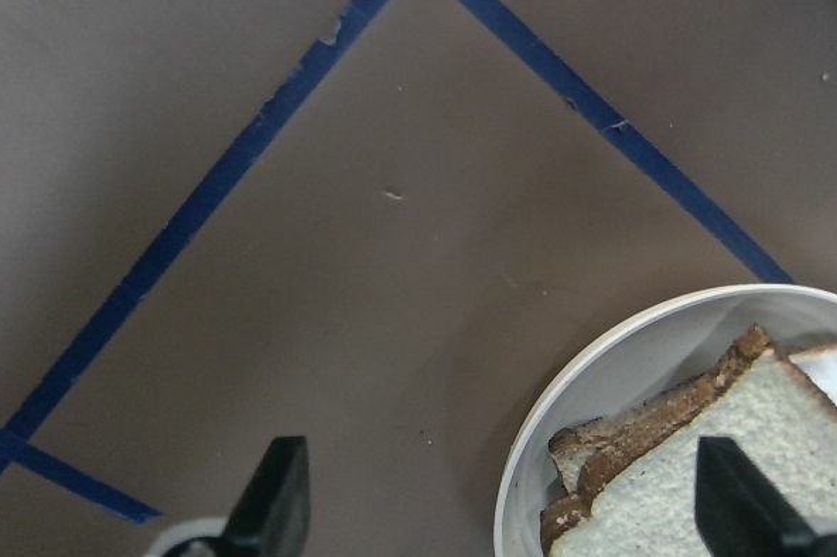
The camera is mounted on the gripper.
To line the gripper up with the bread near [629, 501], it should move 6 cm right and 7 cm down.
The horizontal offset in the image from the tool tip to the plate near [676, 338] is 8 cm right.
Projected onto the approach axis, the distance from the fingertips to the bread near [629, 501] comes to 9 cm.
Along the gripper's pointing direction, the plate lies ahead of the fingertips by 12 cm.
